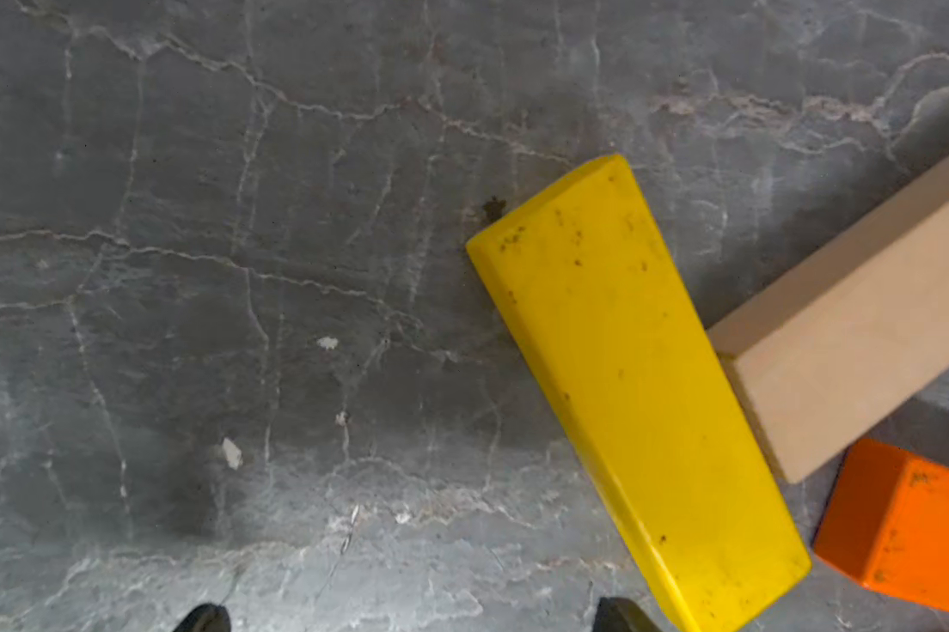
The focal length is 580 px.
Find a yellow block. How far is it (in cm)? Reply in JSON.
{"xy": [572, 262], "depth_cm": 10.0}
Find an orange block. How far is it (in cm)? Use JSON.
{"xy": [945, 541], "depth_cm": 12.5}
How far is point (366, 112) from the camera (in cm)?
10.5
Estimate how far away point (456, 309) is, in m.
0.112
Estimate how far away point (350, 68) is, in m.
0.103
